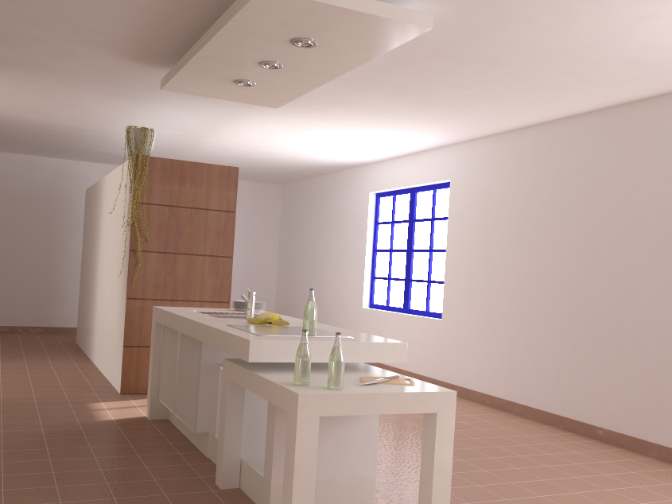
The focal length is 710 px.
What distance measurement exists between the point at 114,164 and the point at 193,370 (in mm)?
6920

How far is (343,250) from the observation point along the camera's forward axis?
30.6ft

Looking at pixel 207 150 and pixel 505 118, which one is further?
pixel 207 150

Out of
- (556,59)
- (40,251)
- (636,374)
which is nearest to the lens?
(556,59)

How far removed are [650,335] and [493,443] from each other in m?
1.31

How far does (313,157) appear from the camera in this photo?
28.0 feet

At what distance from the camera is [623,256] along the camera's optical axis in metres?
5.19

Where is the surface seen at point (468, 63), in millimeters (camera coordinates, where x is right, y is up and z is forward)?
(842, 1193, 4528)

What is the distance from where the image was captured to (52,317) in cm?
994

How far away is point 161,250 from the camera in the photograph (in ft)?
19.5

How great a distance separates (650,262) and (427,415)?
2.71m

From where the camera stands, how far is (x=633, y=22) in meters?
3.68

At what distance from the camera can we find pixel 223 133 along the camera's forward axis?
7.38m

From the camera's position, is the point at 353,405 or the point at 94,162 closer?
the point at 353,405

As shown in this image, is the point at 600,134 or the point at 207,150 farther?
the point at 207,150

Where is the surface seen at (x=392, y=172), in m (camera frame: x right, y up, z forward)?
(0.66, 0.93, 8.30)

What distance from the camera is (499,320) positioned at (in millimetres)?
6368

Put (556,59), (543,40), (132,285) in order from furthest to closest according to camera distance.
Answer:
(132,285)
(556,59)
(543,40)

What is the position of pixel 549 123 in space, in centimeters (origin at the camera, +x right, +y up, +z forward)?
(179, 108, 599)

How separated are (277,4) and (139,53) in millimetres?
1734

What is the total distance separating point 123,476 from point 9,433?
1.16 metres

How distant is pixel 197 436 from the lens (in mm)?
4268

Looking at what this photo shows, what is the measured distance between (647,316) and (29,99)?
5413 mm
